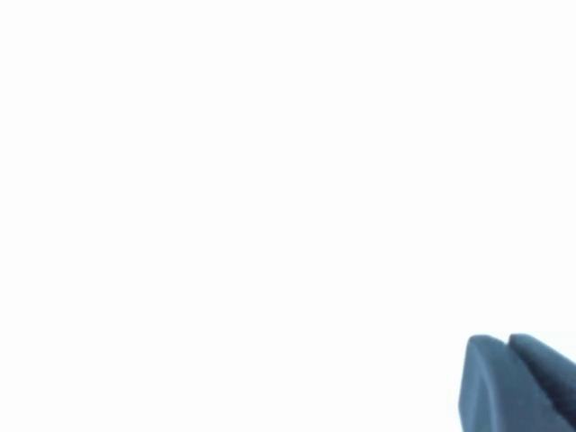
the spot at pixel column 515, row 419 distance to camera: 83 mm
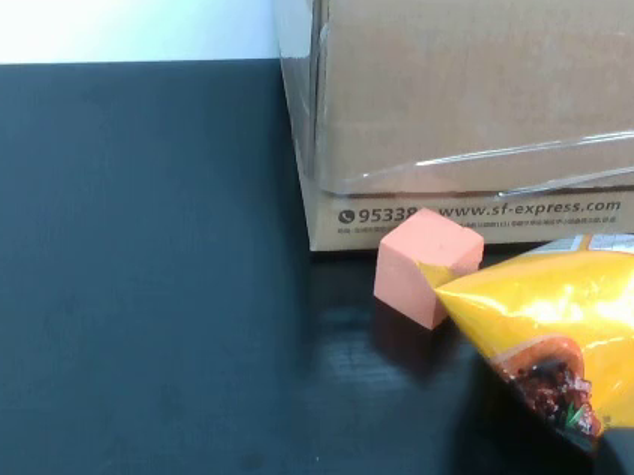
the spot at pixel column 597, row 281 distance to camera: 306 mm
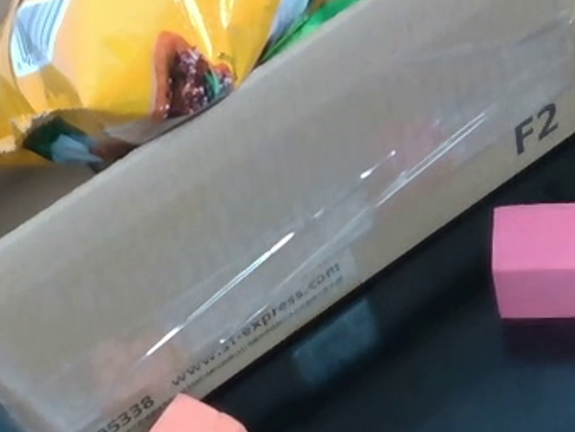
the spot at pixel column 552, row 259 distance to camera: 449 mm
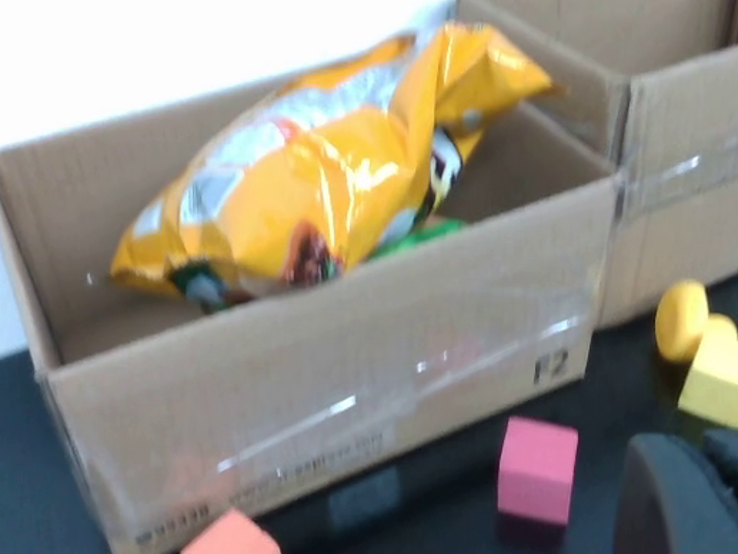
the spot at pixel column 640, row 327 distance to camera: 605 mm
